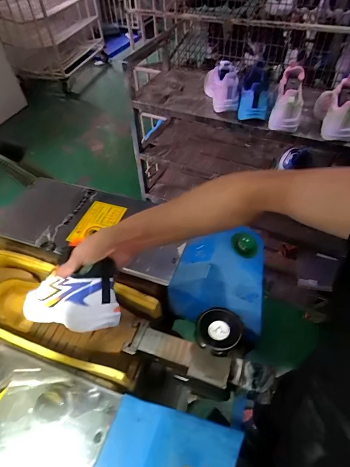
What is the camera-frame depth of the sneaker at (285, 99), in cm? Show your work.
Opposite edges: (300, 65), (280, 132)
Physical size across the view ≈ 19.6 cm
Size in pixels = √((300 - 280)² + (132 - 65)²) = 70 px
Focal length ≈ 290 px
Depth = focal length × physical size / size in pixels = 290 × 19.6 / 70 = 81.2 cm
